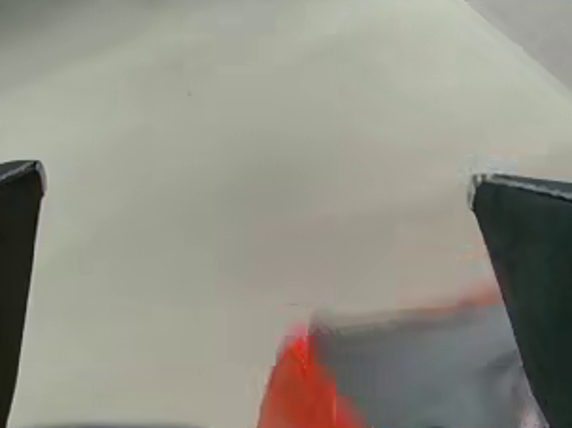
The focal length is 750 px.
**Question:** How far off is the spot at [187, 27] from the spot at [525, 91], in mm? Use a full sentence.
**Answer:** Measured in 3D, the distance from the spot at [525, 91] to the spot at [187, 27] is 143 millimeters.

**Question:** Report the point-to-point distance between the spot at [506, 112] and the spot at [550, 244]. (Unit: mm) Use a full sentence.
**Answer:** A string stretched from the spot at [506, 112] to the spot at [550, 244] would measure 228 millimeters.

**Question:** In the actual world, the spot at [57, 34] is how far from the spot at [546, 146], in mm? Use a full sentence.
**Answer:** Measured in 3D, the distance from the spot at [57, 34] to the spot at [546, 146] is 200 millimeters.

